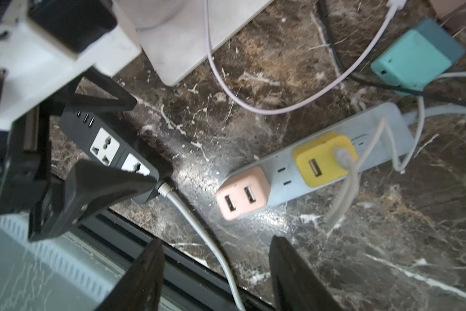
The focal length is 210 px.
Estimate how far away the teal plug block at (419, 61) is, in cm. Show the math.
True size ≈ 4.3 cm
Edges: (400, 38), (434, 79)
Apparent size = √((434 - 400)² + (79 - 38)²) = 53 px
Distance = focal length · true size / apparent size = 210 · 4.3 / 53 = 17.0 cm
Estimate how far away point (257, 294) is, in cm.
24.2
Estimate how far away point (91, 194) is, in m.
0.129
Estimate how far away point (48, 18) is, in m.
0.097
